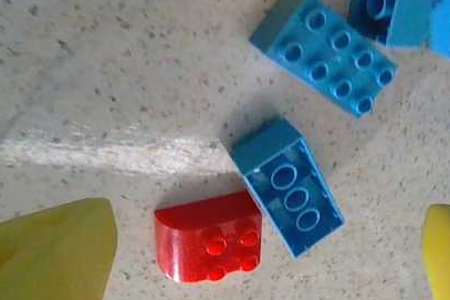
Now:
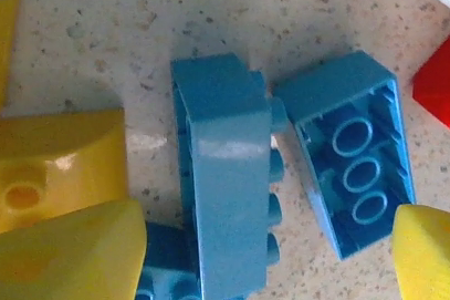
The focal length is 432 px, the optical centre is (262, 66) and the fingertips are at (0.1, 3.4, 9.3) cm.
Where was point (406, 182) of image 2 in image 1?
out of view
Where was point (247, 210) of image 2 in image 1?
out of view
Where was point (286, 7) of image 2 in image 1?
out of view
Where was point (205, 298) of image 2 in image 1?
[389, 39]
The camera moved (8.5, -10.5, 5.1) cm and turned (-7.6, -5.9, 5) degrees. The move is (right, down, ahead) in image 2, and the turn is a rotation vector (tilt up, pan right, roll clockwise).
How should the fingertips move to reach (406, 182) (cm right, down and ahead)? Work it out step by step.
Match in image 1: out of view, so can't triangulate
Depth by eye ≈ 14.0 cm
Right of the camera = (x - centre x) * depth / focal length = (406 - 262) * 14.0 / 432 = 4.7 cm
Down from the camera = (y - centre y) * depth / focal length = (182 - 66) * 14.0 / 432 = 3.8 cm
From the fingertips = (right, down, depth) - fingertips = (4.7, 3.8, 14.0) - (0.1, 3.4, 9.3) = (4.6, 0.4, 4.7) cm
Between the fingers? no
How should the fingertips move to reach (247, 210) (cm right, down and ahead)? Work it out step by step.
Match in image 1: out of view, so can't triangulate
Depth by eye ≈ 11.1 cm
Right of the camera = (x - centre x) * depth / focal length = (247 - 262) * 11.1 / 432 = -0.4 cm
Down from the camera = (y - centre y) * depth / focal length = (210 - 66) * 11.1 / 432 = 3.7 cm
From the fingertips = (right, down, depth) - fingertips = (-0.4, 3.7, 11.1) - (0.1, 3.4, 9.3) = (-0.5, 0.3, 1.8) cm
Between the fingers? maybe
